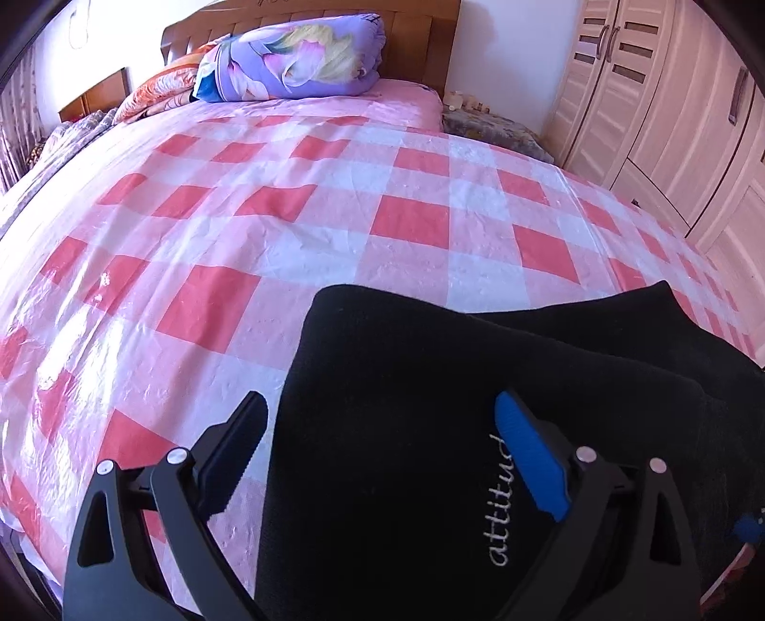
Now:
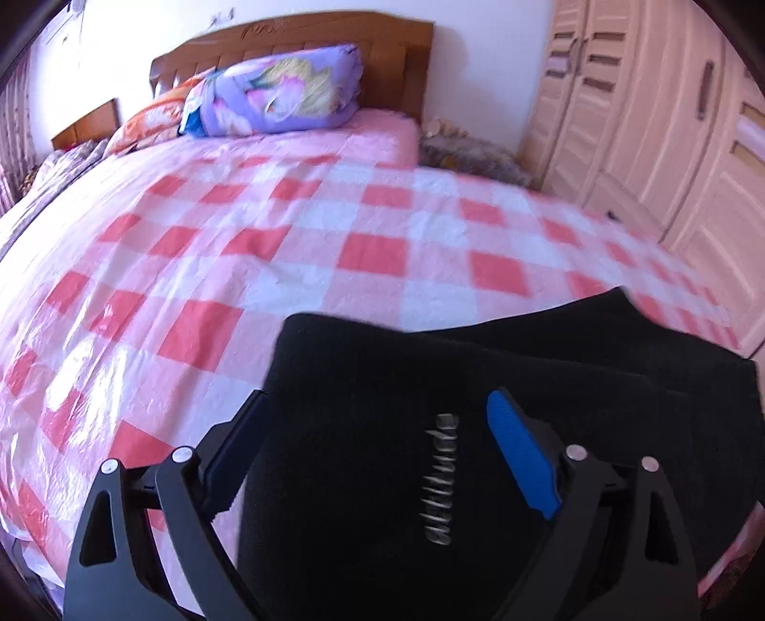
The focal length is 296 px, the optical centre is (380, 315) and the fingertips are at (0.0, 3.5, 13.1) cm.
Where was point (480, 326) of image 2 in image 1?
[532, 311]
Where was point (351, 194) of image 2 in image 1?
[382, 156]
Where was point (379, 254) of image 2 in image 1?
[418, 221]
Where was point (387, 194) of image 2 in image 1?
[421, 159]
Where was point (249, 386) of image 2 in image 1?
[269, 372]
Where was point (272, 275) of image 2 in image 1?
[295, 238]
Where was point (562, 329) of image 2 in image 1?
[611, 322]
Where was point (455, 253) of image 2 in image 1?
[500, 227]
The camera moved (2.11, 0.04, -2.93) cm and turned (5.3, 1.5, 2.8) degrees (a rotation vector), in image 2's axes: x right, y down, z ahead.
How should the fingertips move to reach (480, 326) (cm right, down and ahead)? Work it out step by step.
In image 1: (532, 311)
Lens distortion: too large to triangulate
Estimated depth ≈ 18.8 cm
Right of the camera ≈ 6.6 cm
Down from the camera ≈ 0.7 cm
Offset = (right, down, depth) − fingertips = (6.6, 0.7, 18.8) − (0.0, 3.5, 13.1) = (6.6, -2.8, 5.7) cm
Is that point where the fingertips would close? no
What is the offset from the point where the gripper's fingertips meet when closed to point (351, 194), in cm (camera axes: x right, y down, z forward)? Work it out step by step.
In image 1: (382, 156)
Lens distortion: too large to triangulate
Estimated depth ≈ 31.9 cm
Right of the camera ≈ -3.3 cm
Down from the camera ≈ -13.9 cm
Offset = (right, down, depth) − fingertips = (-3.3, -13.9, 31.9) − (0.0, 3.5, 13.1) = (-3.3, -17.4, 18.8) cm
Is that point where the fingertips would close? no
